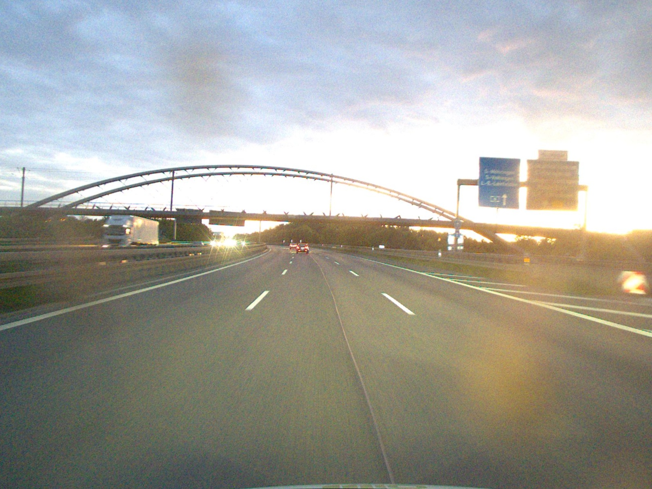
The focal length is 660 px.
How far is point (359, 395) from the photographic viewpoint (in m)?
6.78

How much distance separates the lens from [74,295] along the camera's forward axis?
1852 cm

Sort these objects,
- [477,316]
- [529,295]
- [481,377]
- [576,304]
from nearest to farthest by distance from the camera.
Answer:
[481,377]
[477,316]
[576,304]
[529,295]

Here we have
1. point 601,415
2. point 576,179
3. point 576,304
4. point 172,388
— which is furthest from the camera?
point 576,179

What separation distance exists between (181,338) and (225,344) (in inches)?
39.6

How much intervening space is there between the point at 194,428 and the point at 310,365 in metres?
2.94

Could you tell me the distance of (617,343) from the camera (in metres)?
10.3

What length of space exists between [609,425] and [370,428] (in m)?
2.11

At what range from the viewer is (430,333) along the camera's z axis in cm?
1137

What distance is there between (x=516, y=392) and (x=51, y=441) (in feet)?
14.6

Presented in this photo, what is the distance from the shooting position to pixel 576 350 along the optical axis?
9.57 metres

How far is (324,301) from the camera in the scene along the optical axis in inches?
695

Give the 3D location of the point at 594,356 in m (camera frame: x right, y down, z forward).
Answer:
(3.70, 1.48, 9.00)

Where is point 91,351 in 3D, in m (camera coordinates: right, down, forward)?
(-3.32, 1.44, 9.41)

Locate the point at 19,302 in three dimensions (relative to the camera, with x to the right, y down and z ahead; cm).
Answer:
(-693, 124, 1504)

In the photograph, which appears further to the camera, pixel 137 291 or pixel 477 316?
pixel 137 291

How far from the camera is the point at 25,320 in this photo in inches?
507

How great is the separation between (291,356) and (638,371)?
173 inches

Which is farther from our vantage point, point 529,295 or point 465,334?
point 529,295

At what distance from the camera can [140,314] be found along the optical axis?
46.3ft

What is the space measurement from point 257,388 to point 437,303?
35.7ft

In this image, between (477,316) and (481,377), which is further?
(477,316)

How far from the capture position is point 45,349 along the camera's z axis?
9.44 m
